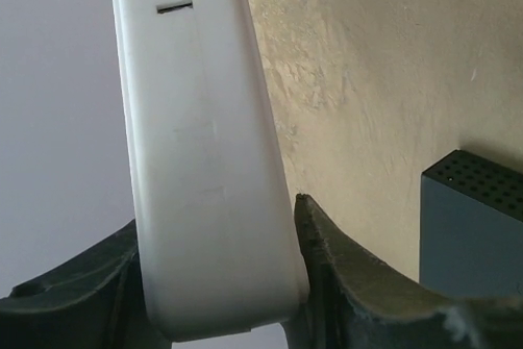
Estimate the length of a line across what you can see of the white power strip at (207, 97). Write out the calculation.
Actual size ≈ 3.0 cm
Endpoints: (125, 109), (265, 89)
Apparent size = √((265 − 125)² + (109 − 89)²) = 141 px
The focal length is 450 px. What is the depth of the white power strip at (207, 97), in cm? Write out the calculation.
Distance from the camera = focal length × actual size ÷ apparent size = 450 × 3.0 ÷ 141 = 9.6 cm
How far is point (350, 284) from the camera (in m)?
0.075
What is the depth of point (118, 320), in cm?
7.2
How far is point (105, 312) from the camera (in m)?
0.067
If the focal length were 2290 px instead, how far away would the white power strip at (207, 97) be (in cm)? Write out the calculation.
Distance from the camera = focal length × actual size ÷ apparent size = 2290 × 3.0 ÷ 141 = 48.7 cm
